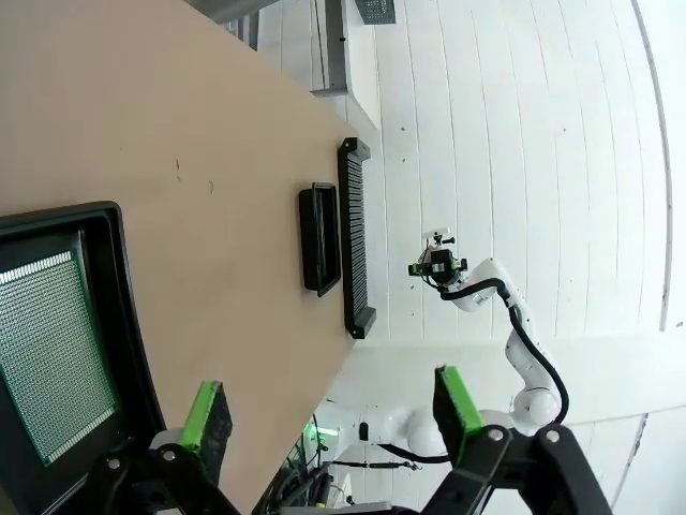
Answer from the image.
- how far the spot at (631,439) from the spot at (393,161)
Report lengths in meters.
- 2.5 meters
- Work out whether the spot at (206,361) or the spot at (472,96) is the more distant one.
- The spot at (472,96)
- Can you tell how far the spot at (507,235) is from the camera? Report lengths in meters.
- 2.0 meters
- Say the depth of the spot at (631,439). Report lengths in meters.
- 1.9 meters
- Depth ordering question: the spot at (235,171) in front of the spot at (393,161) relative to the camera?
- Yes
